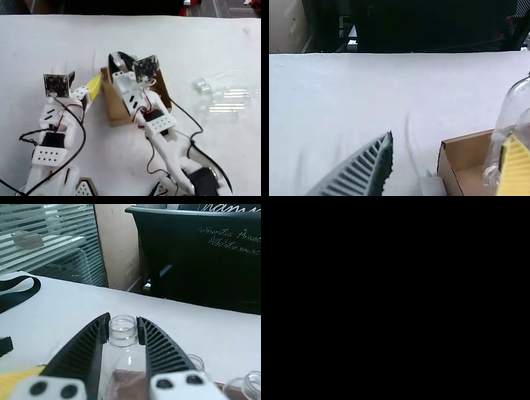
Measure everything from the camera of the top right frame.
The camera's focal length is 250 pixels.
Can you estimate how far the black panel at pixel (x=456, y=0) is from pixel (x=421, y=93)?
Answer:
It comes to 27.0 cm.
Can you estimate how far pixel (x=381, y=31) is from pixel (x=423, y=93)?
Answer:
It comes to 29.0 cm.
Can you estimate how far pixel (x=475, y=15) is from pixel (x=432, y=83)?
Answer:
It comes to 25.8 cm.
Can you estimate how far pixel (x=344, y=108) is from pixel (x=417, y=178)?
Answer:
It comes to 14.2 cm.
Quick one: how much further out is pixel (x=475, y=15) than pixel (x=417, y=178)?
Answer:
Depth difference is 27.4 cm.
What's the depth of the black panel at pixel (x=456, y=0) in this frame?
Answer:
About 51.9 cm.
